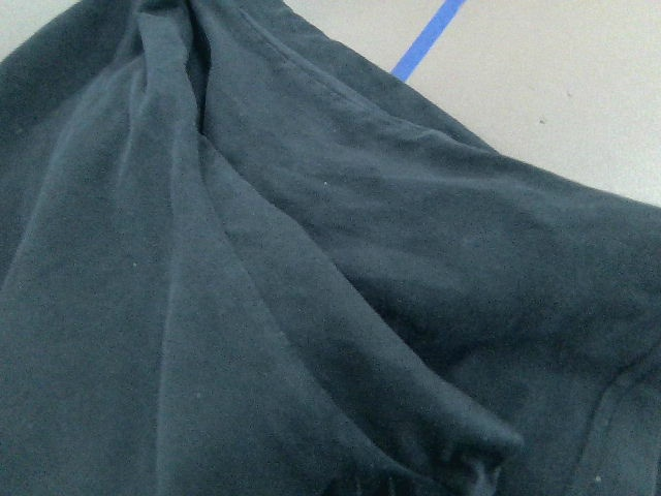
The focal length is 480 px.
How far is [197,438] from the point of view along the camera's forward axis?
141 mm

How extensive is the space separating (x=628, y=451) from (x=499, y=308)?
0.062m

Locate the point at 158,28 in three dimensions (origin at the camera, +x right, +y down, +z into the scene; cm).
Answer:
(-8.1, -10.2, 22.3)

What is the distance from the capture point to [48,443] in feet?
0.490

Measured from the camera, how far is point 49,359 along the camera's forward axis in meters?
0.158

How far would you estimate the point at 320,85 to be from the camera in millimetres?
232

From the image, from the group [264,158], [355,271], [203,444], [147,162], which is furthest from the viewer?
[264,158]

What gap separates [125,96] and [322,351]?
5.70 inches

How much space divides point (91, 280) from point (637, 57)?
0.264 metres

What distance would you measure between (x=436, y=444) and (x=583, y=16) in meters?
0.230

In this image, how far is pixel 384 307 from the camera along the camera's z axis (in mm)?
156

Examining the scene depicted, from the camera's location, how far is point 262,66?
9.39 inches

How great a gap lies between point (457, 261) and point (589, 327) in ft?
0.144

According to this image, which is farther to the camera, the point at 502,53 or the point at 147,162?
the point at 502,53

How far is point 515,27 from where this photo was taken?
25.0cm

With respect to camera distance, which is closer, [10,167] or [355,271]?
[355,271]

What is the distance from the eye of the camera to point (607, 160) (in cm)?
20.9

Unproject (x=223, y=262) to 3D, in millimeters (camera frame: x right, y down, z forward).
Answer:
(-36, 5, 157)

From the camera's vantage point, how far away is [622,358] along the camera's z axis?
0.491 feet

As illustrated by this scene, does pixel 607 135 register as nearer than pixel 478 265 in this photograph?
No

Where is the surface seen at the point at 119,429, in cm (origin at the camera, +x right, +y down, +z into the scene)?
(-6.7, 5.8, 15.1)

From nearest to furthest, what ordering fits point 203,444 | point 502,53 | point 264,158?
point 203,444 < point 264,158 < point 502,53

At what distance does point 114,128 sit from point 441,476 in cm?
18.0
